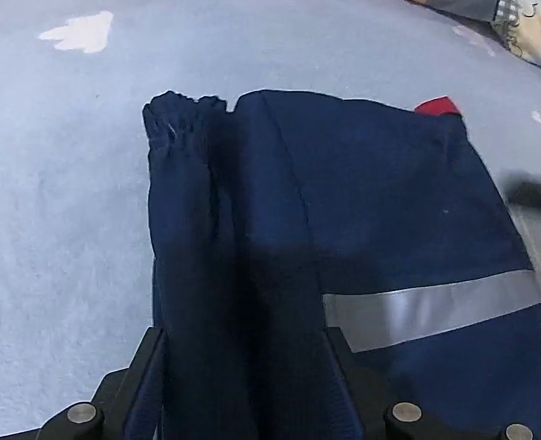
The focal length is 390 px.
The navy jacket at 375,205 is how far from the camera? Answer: roughly 0.19m
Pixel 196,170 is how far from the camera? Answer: roughly 0.16m
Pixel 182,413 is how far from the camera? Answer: roughly 0.11m
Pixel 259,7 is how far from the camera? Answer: roughly 0.41m
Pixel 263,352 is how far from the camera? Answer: roughly 0.13m
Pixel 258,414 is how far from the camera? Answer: roughly 0.12m
